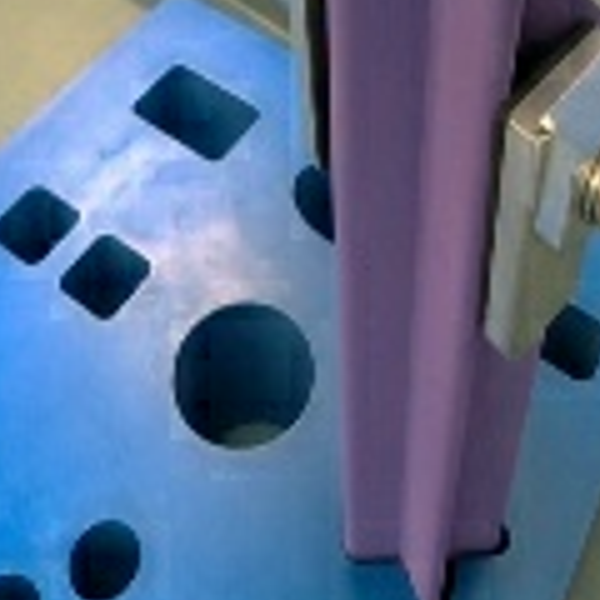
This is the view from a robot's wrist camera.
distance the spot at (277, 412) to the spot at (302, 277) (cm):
4.3
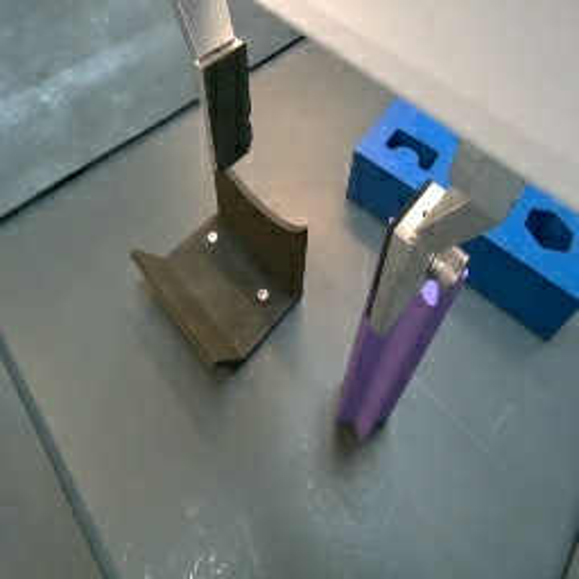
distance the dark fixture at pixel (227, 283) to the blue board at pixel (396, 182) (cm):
18.5
